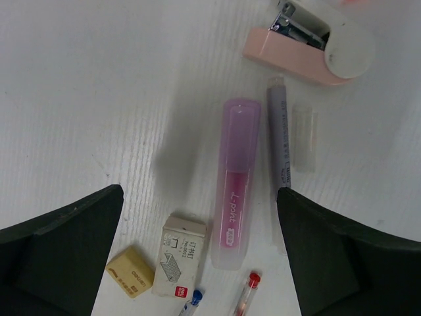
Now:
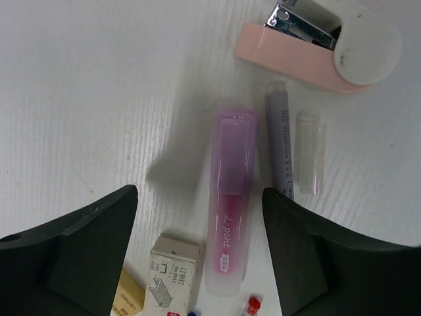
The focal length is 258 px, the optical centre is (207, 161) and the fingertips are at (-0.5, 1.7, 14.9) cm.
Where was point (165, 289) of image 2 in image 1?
[175, 264]
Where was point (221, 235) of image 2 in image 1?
[228, 210]
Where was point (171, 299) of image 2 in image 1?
[180, 274]
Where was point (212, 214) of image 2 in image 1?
[219, 193]
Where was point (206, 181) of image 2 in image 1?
[212, 164]
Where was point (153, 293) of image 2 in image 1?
[164, 268]
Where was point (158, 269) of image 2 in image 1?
[169, 244]
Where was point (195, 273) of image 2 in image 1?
[203, 248]
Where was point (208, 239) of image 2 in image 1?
[215, 216]
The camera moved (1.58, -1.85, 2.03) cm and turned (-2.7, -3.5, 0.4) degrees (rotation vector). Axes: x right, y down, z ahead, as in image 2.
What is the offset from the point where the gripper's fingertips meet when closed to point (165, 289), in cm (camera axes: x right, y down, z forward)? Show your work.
Same point in image 1: (175, 264)
Lens distortion: small
With the camera's turn undone = (175, 264) rotated by (2.7, 3.5, -0.4) degrees = (192, 250)
Shift in y = 250 - 289 = -39 px
Pixels from centre = 250 - 161 = 89 px
Depth = (focal length × move down - pixels from centre × move ahead) / shift = (258 × (-1.85) - 89 × 2.03) / (-39) = (-477.3 - 180.67) / (-39) = -657.97 / (-39) = 16.9 cm
Right of the camera = (x - centre x) × depth / focal length = (165 - 207) × 16.9 / 258 = -2.8 cm
Down from the camera = (y - centre y) × depth / focal length = (289 - 161) × 16.9 / 258 = 8.4 cm
Offset = (right, down, depth) - fingertips = (-2.8, 8.4, 16.9) - (-0.5, 1.7, 14.9) = (-2.3, 6.7, 2.0) cm
Between the fingers? no
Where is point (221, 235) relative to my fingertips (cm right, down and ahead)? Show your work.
Same point in image 1: (228, 210)
Lens distortion: small
With the camera's turn undone = (228, 210) rotated by (2.7, 3.5, -0.4) degrees = (244, 198)
Shift in y = 198 - 235 = -37 px
Pixels from centre = 198 - 161 = 37 px
Depth = (focal length × move down - pixels from centre × move ahead) / shift = (258 × (-1.85) - 37 × 2.03) / (-37) = (-477.3 - 75.11) / (-37) = -552.41 / (-37) = 14.9 cm
Right of the camera = (x - centre x) × depth / focal length = (221 - 207) × 14.9 / 258 = 0.8 cm
Down from the camera = (y - centre y) × depth / focal length = (235 - 161) × 14.9 / 258 = 4.3 cm
Offset = (right, down, depth) - fingertips = (0.8, 4.3, 14.9) - (-0.5, 1.7, 14.9) = (1.3, 2.6, 0.0) cm
Between the fingers? maybe
